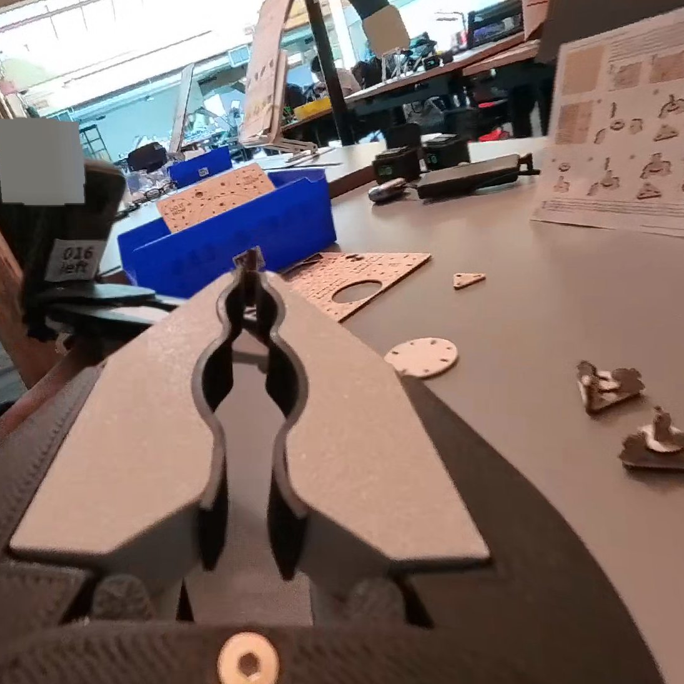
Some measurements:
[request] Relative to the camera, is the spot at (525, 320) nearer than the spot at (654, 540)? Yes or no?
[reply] No.
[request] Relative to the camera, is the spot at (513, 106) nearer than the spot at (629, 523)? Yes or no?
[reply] No.
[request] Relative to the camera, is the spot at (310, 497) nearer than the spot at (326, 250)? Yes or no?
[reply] Yes.
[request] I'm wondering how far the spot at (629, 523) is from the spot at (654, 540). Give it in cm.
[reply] Around 1.0 cm.
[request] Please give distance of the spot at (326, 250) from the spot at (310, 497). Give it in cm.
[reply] Around 64.2 cm.
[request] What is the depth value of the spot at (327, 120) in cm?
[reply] Around 451.5 cm.
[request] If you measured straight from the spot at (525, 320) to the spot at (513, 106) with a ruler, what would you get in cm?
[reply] Around 265.6 cm.
